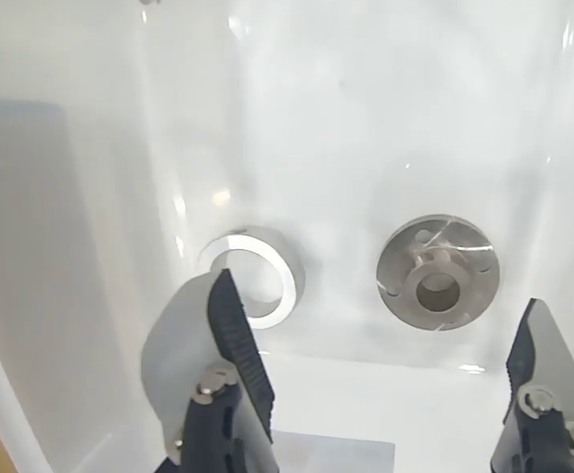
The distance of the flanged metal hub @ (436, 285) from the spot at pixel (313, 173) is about 3.0 inches.
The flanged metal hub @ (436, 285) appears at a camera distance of 6.7 inches.
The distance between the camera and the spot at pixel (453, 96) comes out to 6.0 inches.
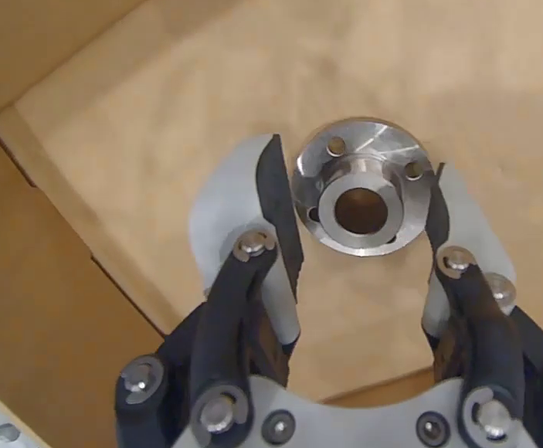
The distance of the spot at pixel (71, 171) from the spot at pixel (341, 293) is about 5.2 inches.
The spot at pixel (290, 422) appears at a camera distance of 2.7 inches.
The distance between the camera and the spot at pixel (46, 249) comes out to 6.9 inches.
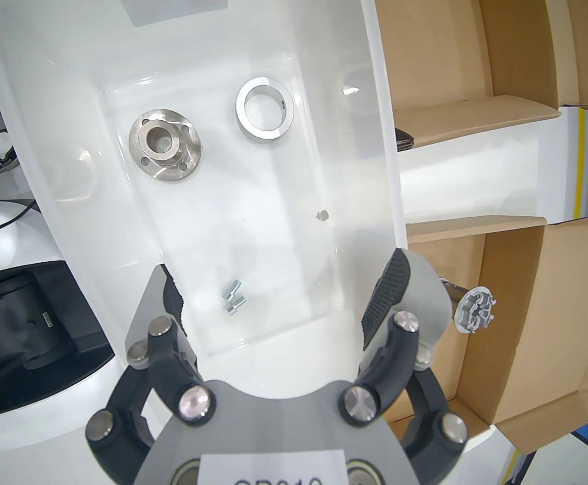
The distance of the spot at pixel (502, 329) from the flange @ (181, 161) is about 17.2 inches.
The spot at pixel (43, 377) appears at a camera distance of 17.7 inches.
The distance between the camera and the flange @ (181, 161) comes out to 7.6 inches.
